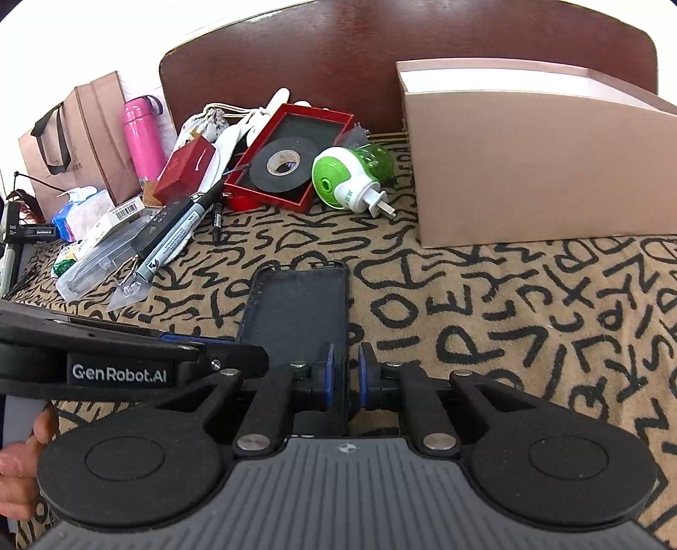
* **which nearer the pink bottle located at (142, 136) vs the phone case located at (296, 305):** the phone case
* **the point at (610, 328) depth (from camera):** 14.3 cm
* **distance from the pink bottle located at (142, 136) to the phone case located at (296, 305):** 49.7 cm
